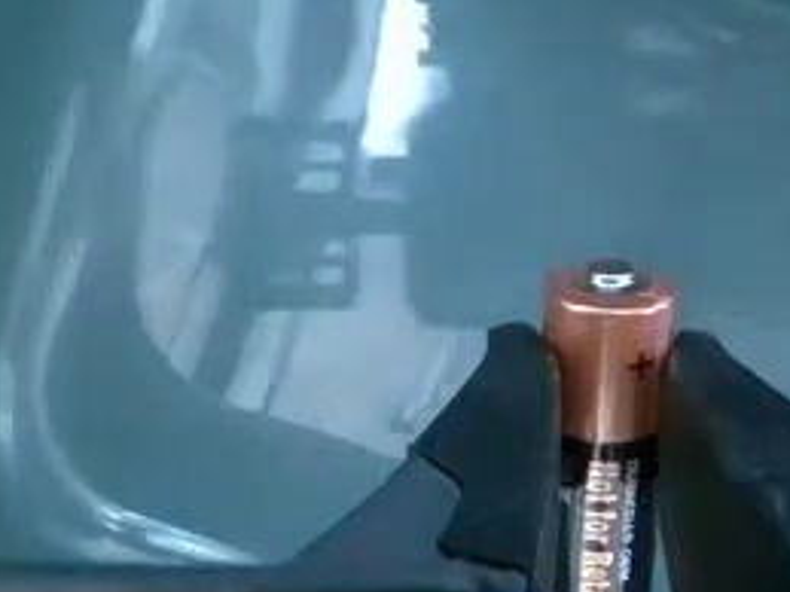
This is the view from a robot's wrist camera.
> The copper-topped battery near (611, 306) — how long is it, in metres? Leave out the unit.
0.017
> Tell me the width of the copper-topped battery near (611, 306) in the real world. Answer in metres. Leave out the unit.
0.011
